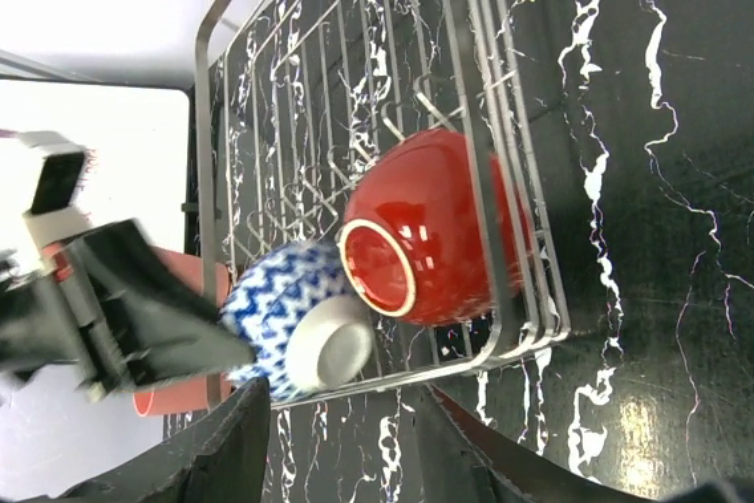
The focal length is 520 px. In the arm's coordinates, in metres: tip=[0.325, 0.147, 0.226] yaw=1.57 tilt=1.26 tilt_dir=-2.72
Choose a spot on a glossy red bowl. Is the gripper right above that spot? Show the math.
Glossy red bowl: at (410, 246)
Spot straight below the gripper: (653, 400)
Offset right in the image ≈ -0.057 m
Offset up in the image ≈ 0.078 m
Image right, in the arm's axes = (cos(yaw), sin(yaw)) = (cos(1.57), sin(1.57)) = (0.001, 1.000)
Image up, in the arm's axes = (-sin(yaw), cos(yaw)) = (-1.000, 0.001)
Move = offset right × image right + offset up × image up = -0.057 × (0.001, 1.000) + 0.078 × (-1.000, 0.001) = (-0.078, -0.057) m
New position = tip + move = (0.325, 0.147) + (-0.078, -0.057) = (0.247, 0.090) m
Distance to move = √((-0.078)² + (-0.057)²) = 0.097 m
Lined up (within 0.02 m)? 0.097 ≥ 0.02, so no
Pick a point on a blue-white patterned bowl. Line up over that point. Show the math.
Blue-white patterned bowl: at (295, 305)
Spot straight below the gripper: (653, 400)
Offset right in the image ≈ -0.135 m
Offset up in the image ≈ 0.059 m
Image right, in the arm's axes = (cos(yaw), sin(yaw)) = (cos(1.57), sin(1.57)) = (0.001, 1.000)
Image up, in the arm's axes = (-sin(yaw), cos(yaw)) = (-1.000, 0.001)
Move = offset right × image right + offset up × image up = -0.135 × (0.001, 1.000) + 0.059 × (-1.000, 0.001) = (-0.059, -0.135) m
New position = tip + move = (0.325, 0.147) + (-0.059, -0.135) = (0.266, 0.012) m
Distance to move = √((-0.059)² + (-0.135)²) = 0.147 m
Lined up to begin with (within 0.02 m)? 0.147 ≥ 0.02, so no
